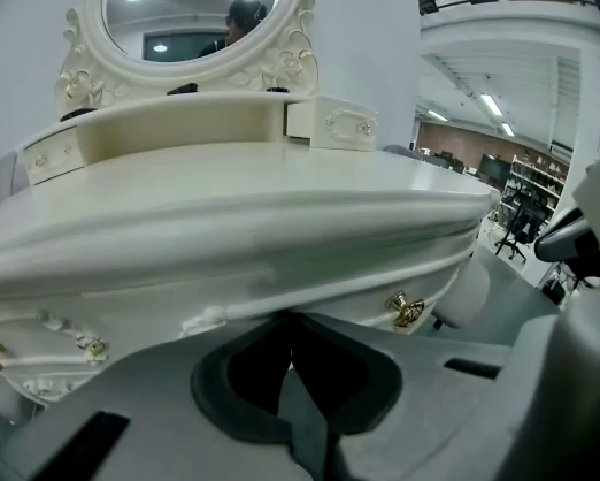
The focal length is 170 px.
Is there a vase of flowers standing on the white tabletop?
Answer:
No, there is no vase of flowers on the tabletop.
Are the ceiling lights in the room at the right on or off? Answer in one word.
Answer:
On
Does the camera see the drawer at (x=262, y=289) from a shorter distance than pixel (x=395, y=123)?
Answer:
Yes
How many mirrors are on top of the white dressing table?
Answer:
Just one
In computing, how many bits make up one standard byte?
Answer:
Eight bits
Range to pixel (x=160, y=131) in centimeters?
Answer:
24.7
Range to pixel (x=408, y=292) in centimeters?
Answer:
14.4
